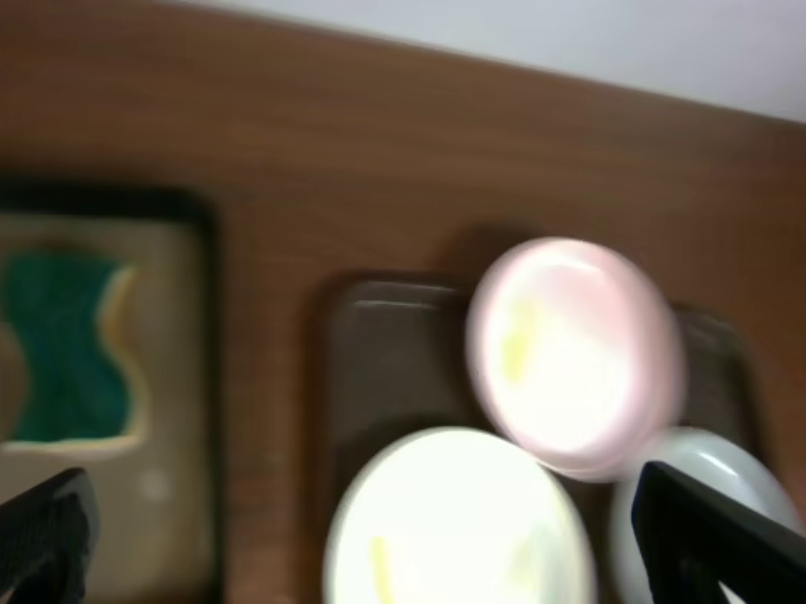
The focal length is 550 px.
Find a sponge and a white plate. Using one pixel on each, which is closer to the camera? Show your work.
Sponge: pixel (62, 287), depth ~ 32.2 cm
White plate: pixel (455, 527), depth ~ 38.3 cm
Compare the depths: 32.2 < 38.3
Answer: sponge
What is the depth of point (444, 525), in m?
0.38
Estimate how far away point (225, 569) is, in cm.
33.2
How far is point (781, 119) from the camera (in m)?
0.69
